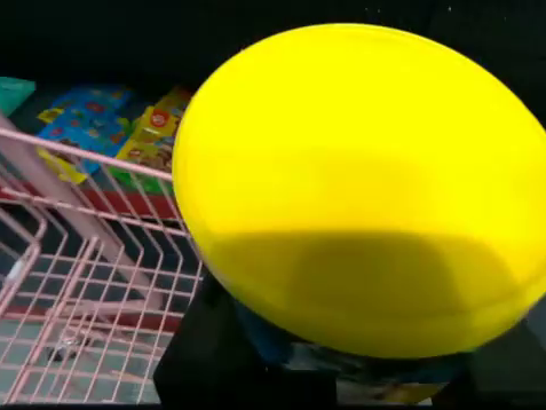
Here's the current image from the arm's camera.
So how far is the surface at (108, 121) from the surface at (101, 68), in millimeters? about 115 millimeters
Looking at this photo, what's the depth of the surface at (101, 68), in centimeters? about 75.2 centimeters
